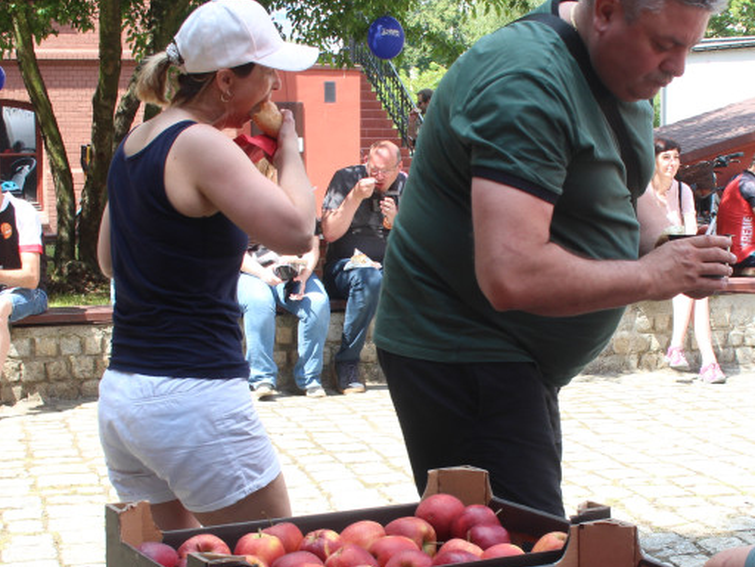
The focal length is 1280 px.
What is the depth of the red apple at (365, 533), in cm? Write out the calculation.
Edges: (345, 526), (384, 536)
Physical size ≈ 7.8 cm
Apparent size = sqrt((384 - 345)^2 + (536 - 526)^2) = 40 px
Depth = focal length * physical size / apparent size = 1280 * 7.8 / 40 = 249.6 cm
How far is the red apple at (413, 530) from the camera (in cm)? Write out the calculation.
Edges: (386, 524), (436, 543)
Physical size ≈ 10.5 cm
Apparent size = sqrt((436 - 386)^2 + (543 - 524)^2) = 53 px
Depth = focal length * physical size / apparent size = 1280 * 10.5 / 53 = 253.6 cm
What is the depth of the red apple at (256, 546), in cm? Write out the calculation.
Edges: (238, 539), (284, 553)
Physical size ≈ 9.0 cm
Apparent size = sqrt((284 - 238)^2 + (553 - 539)^2) = 48 px
Depth = focal length * physical size / apparent size = 1280 * 9.0 / 48 = 240.0 cm
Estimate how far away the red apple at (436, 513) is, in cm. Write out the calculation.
Edges: (457, 497), (438, 538)
Physical size ≈ 9.4 cm
Apparent size = sqrt((457 - 438)^2 + (538 - 497)^2) = 45 px
Depth = focal length * physical size / apparent size = 1280 * 9.4 / 45 = 267.4 cm
